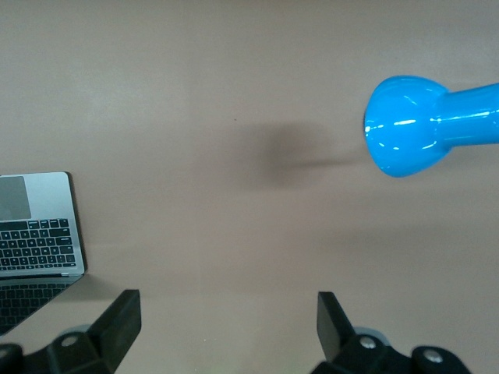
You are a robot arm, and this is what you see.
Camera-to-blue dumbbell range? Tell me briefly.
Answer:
The depth is 31.2 centimetres.
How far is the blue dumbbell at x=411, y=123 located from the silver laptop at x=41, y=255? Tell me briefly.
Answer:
About 68.5 centimetres.
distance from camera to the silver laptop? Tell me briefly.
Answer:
Around 60.0 centimetres.
